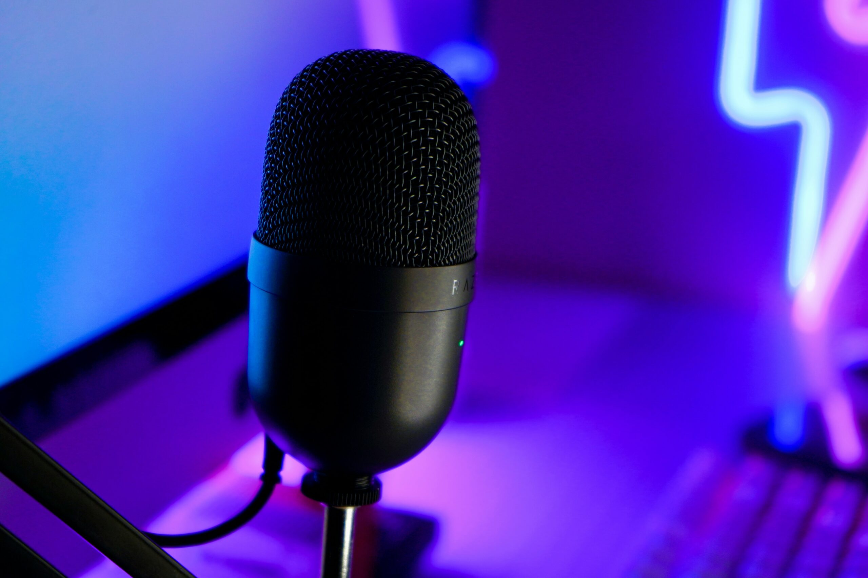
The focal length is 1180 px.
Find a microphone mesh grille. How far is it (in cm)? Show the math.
Location: (372, 163)
Opposite edges: (268, 132), (478, 196)
Apparent size = sqrt((478 - 268)^2 + (196 - 132)^2) = 220 px
Real size: about 5.2 cm
Depth = focal length * real size / apparent size = 1180 * 5.2 / 220 = 27.9 cm
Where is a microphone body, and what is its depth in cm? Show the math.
Location: (354, 357)
Opposite edges: (250, 327), (455, 385)
Apparent size = sqrt((455 - 250)^2 + (385 - 327)^2) = 213 px
Real size: about 5.1 cm
Depth = focal length * real size / apparent size = 1180 * 5.1 / 213 = 28.3 cm
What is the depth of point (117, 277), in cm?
40.5
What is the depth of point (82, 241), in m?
0.383
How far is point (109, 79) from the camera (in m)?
0.379
